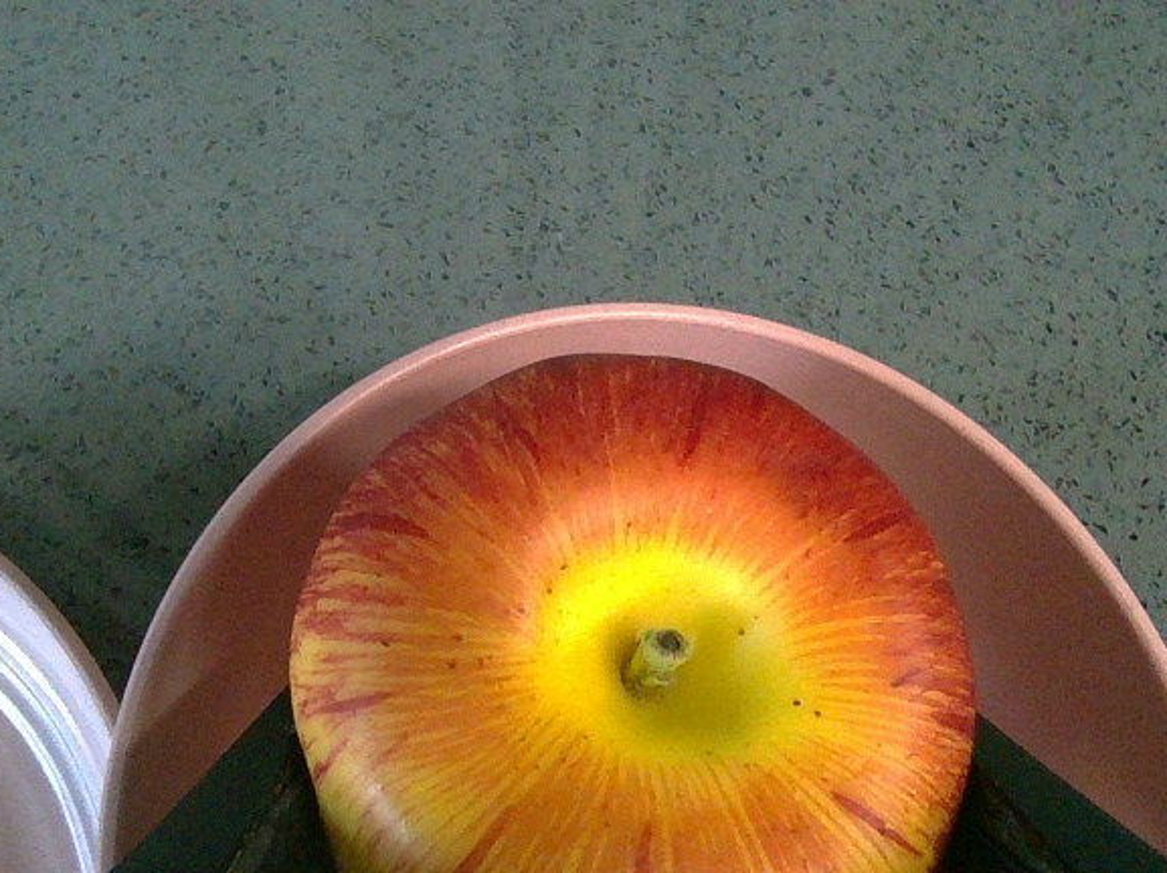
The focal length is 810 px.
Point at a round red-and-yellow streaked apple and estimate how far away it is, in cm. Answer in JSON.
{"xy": [634, 675], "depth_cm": 7.1}
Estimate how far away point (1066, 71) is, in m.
0.227
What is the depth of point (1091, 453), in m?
0.177
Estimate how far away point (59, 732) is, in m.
0.128
